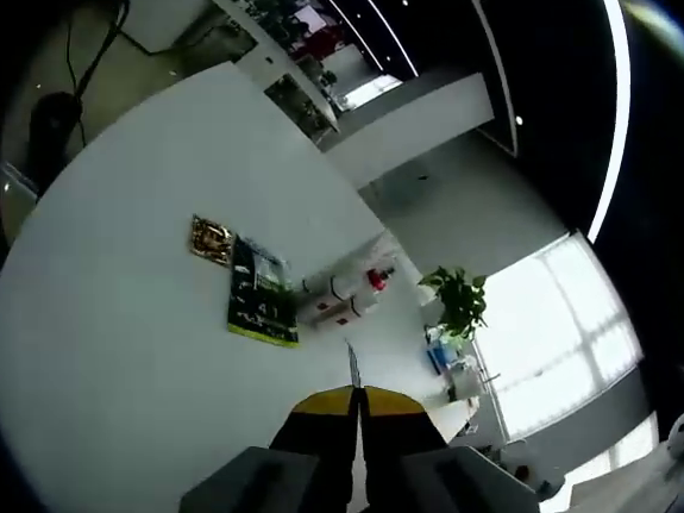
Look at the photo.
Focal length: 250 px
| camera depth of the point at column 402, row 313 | 0.88 meters |
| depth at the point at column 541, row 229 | 2.11 meters |
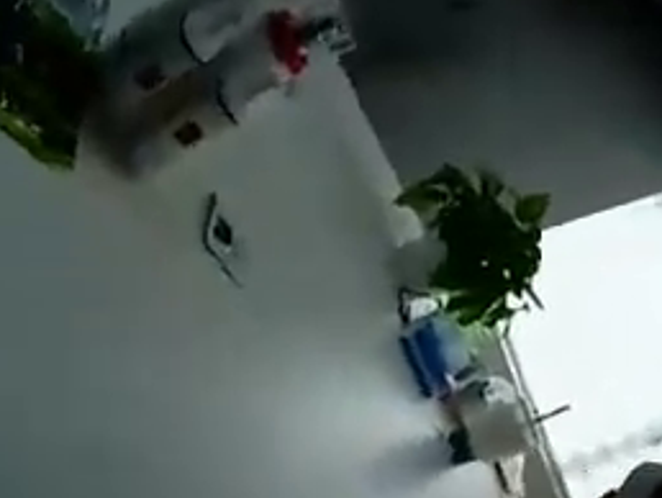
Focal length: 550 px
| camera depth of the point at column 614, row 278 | 2.29 meters |
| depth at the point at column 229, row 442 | 0.33 meters |
